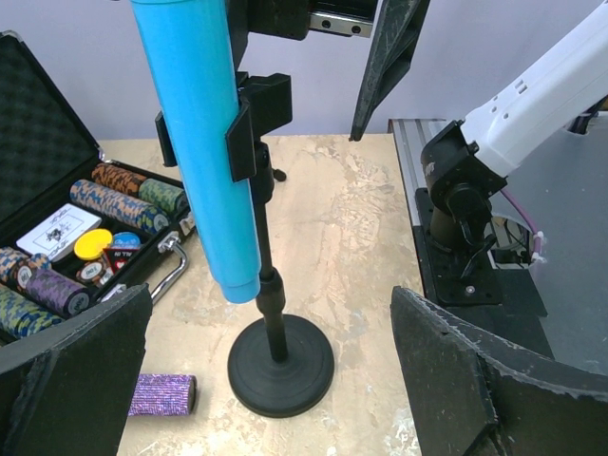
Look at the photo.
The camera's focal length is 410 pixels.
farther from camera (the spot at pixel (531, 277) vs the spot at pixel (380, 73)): spot at pixel (531, 277)
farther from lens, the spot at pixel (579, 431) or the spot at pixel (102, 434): spot at pixel (102, 434)
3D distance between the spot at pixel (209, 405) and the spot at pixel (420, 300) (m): 0.333
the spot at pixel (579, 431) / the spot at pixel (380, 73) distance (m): 0.193
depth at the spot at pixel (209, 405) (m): 0.395
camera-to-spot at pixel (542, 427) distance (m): 0.063
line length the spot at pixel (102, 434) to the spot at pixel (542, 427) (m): 0.104
